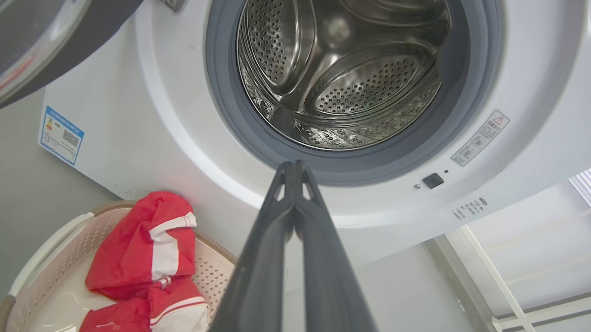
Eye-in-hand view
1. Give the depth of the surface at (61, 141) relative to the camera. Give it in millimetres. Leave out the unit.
415
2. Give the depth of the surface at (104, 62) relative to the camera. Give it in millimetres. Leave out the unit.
308
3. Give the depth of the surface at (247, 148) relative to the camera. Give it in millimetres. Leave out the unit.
384
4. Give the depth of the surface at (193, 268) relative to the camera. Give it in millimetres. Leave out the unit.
422
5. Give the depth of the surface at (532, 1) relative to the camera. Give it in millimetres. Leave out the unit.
215
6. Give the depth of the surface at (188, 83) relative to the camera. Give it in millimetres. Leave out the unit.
333
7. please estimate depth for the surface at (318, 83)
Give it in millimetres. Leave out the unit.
703
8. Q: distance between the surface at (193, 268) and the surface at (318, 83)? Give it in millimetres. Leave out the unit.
555
